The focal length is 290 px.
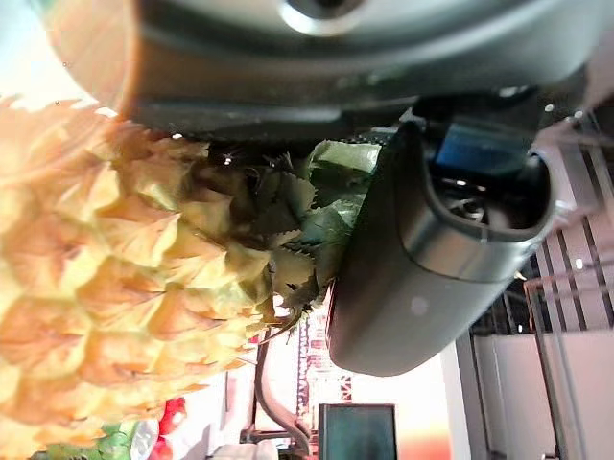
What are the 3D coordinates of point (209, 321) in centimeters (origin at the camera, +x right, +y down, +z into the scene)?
(-3.1, 2.2, 8.2)

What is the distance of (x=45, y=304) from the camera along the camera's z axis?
0.223ft

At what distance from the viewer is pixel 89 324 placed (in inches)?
2.87

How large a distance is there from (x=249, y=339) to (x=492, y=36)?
0.09 meters

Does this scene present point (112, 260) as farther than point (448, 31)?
Yes

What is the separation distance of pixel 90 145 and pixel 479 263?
0.09 meters

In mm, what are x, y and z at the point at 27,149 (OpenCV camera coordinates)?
(-69, -22, 68)

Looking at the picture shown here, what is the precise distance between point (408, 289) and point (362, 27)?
0.152 feet

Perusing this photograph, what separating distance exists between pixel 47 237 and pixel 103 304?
1.9cm

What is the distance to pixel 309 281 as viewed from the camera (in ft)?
0.29

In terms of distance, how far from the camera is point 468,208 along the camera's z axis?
5.2 cm

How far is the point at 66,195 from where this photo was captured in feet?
0.22

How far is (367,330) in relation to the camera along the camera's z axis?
2.94 inches

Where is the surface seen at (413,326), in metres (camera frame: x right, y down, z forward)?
(0.022, 0.020, 0.069)

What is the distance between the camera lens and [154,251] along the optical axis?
0.235ft

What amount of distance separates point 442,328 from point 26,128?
113mm

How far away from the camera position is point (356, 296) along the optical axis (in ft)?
0.24

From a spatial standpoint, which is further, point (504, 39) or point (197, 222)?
point (197, 222)

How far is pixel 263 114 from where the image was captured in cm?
5.6

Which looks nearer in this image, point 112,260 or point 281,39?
point 281,39

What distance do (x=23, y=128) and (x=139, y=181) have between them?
3.3 cm
